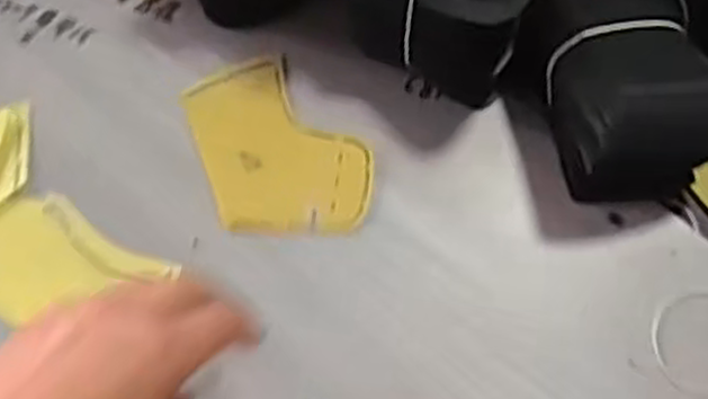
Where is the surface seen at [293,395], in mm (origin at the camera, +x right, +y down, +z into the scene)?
(-33, 107, 483)

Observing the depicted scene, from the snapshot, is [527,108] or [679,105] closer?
[679,105]

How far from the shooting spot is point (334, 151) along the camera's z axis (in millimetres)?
536

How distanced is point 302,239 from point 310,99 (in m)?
0.09

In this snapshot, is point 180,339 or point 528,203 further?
point 528,203

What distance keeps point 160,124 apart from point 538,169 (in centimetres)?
23.3

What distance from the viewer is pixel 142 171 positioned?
0.53 m

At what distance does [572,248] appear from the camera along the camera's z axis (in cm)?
51.3

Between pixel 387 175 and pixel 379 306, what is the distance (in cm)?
8.1

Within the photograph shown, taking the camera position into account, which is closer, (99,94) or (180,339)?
(180,339)

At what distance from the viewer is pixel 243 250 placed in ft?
1.69

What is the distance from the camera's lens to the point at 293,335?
0.49 metres

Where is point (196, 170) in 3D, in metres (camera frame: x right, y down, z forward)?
(-0.095, -0.017, 0.531)

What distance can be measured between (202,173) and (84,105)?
88 millimetres

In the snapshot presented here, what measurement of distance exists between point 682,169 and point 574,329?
11.3cm

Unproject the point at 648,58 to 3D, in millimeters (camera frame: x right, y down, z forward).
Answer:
(157, -75, 466)

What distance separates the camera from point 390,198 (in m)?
0.53

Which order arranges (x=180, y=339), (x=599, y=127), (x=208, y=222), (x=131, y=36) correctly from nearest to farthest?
(x=180, y=339) → (x=599, y=127) → (x=208, y=222) → (x=131, y=36)

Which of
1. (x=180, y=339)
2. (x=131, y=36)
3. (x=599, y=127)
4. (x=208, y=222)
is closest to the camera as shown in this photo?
(x=180, y=339)

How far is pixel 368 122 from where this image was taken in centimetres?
54.5

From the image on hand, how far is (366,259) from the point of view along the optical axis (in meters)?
0.51

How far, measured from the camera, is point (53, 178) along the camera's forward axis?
1.735ft

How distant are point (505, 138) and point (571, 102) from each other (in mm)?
65
